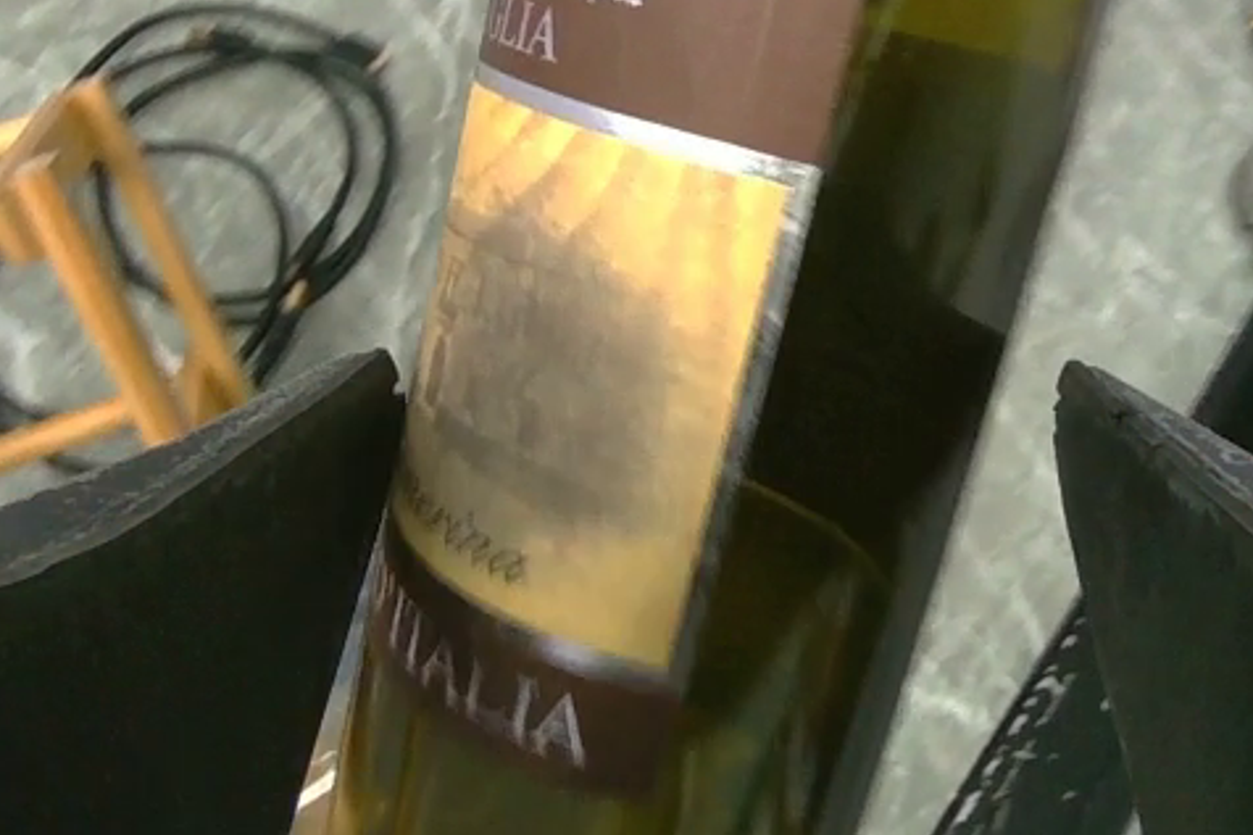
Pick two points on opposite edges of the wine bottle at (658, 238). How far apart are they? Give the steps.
Actual size ~ 6.6 cm
Endpoints: (450, 196), (1014, 312)
Size in the image = sqrt((1014 - 450)**2 + (312 - 196)**2) = 576 px
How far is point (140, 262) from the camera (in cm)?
52.2
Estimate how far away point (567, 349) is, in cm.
11.8
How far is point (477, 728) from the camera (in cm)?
12.6
